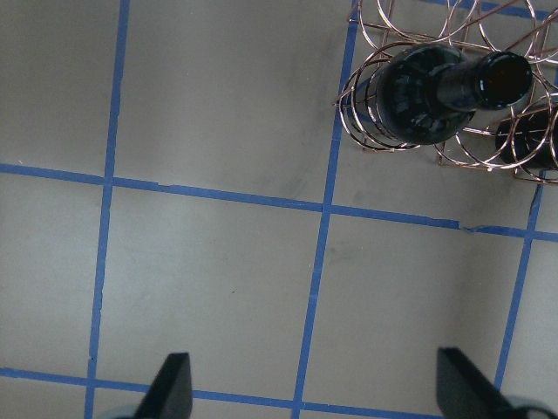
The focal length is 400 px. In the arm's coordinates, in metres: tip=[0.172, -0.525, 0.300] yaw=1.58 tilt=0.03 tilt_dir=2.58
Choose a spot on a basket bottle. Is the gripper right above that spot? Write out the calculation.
Basket bottle: at (436, 91)
Where the gripper would land: (287, 244)
Error right in the image: about 0.088 m
Error up in the image: about 0.126 m
Image right, in the arm's axes = (cos(yaw), sin(yaw)) = (cos(1.58), sin(1.58)) = (-0.009, 1.000)
Image up, in the arm's axes = (-sin(yaw), cos(yaw)) = (-1.000, -0.009)
Move = error right * image right + error up * image up = 0.088 * (-0.009, 1.000) + 0.126 * (-1.000, -0.009) = (-0.127, 0.087) m
Goal = tip + move = (0.172, -0.525) + (-0.127, 0.087) = (0.045, -0.438) m
Length of the move = sqrt((-0.127)^2 + 0.087^2) = 0.154 m
Lined up (within 0.02 m)? 0.154 >= 0.02, so no
